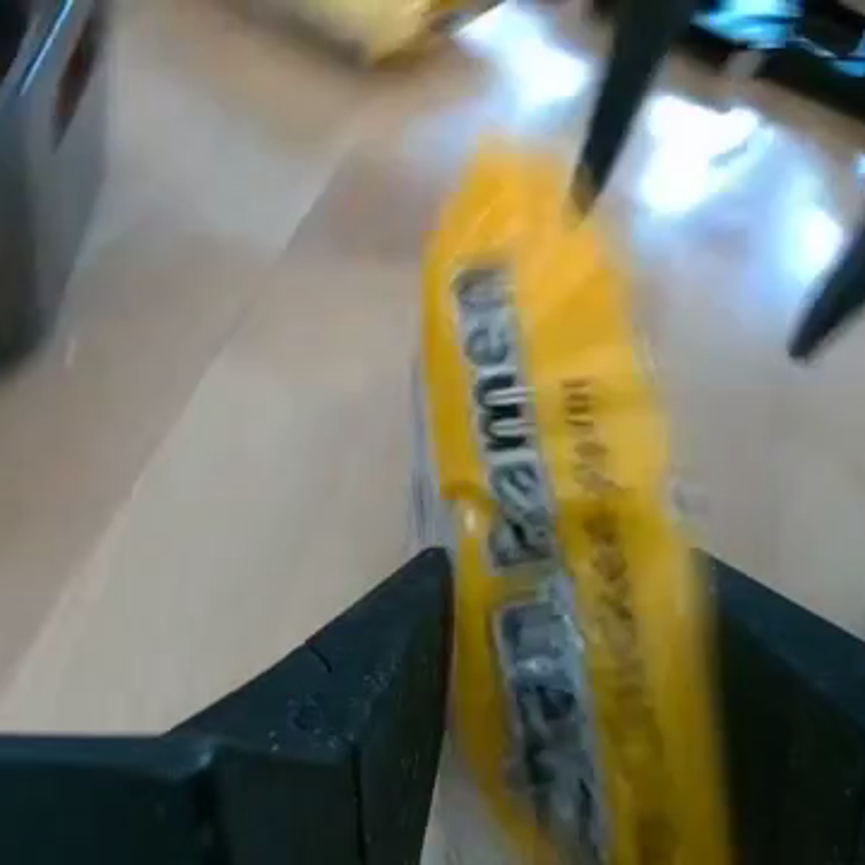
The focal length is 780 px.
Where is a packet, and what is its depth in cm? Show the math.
Pixel: (556, 541)
Endpoints: (447, 519), (669, 497)
Span in the image = √((669 − 447)² + (519 − 497)²) = 223 px
Physical span ≈ 2.9 cm
Distance from the camera = focal length × physical span ÷ span in the image = 780 × 2.9 ÷ 223 = 10.1 cm
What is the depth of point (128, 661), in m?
0.174
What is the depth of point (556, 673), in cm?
8.9
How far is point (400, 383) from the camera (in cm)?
24.7
